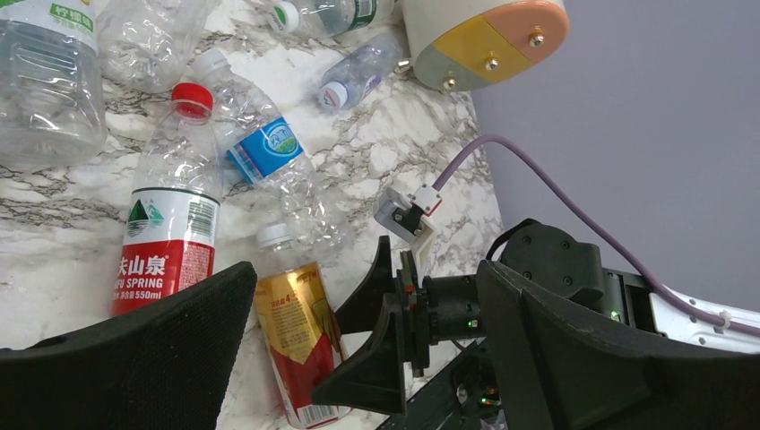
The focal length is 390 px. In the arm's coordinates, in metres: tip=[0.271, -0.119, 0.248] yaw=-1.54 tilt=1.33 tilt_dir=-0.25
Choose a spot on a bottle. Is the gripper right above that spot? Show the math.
Bottle: pixel (167, 253)
Where the gripper would land: (139, 309)
Error right in the image ≈ -0.009 m, ignoring height (the point only appears right of the landing spot because of the viewpoint)
Error up in the image ≈ 0.033 m
Image right, in the arm's axes = (cos(yaw), sin(yaw)) = (cos(-1.54), sin(-1.54)) = (0.031, -1.000)
Image up, in the arm's axes = (-sin(yaw), cos(yaw)) = (1.000, 0.031)
Move = error right × image right + error up × image up = -0.009 × (0.031, -1.000) + 0.033 × (1.000, 0.031) = (0.033, 0.010) m
New position = tip + move = (0.271, -0.119) + (0.033, 0.010) = (0.304, -0.109) m
Length of the move = √(0.033² + 0.010²) = 0.034 m
Lined up (within 0.02 m)? 0.034 ≥ 0.02, so no
